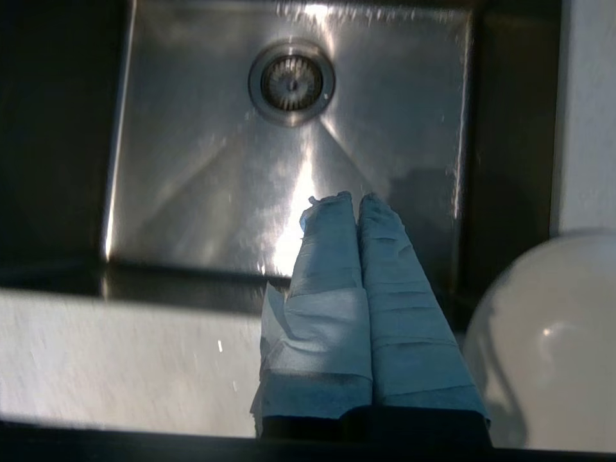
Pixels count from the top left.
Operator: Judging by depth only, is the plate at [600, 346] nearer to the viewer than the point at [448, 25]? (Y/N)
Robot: Y
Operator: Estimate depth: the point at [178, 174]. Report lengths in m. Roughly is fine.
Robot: Approximately 0.58m.
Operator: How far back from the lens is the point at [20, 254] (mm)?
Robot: 425mm from the camera.
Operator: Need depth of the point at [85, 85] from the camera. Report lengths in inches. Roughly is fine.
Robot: Around 20in.
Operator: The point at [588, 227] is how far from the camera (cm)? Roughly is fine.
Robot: 31cm from the camera.
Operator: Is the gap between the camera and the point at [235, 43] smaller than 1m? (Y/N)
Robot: Y
